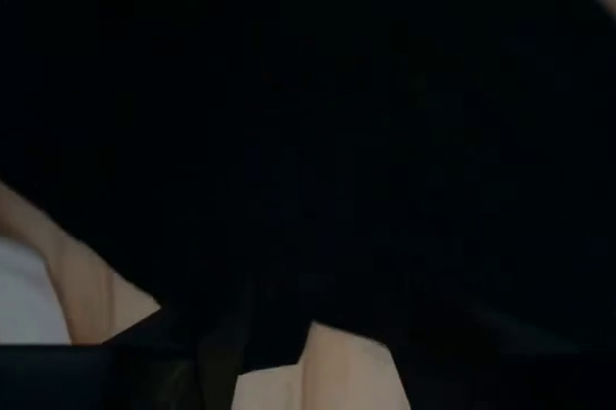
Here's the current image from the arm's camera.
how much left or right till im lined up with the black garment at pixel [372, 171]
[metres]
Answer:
0.06 m to the right.
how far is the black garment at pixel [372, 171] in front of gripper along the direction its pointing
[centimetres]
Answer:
17 cm.
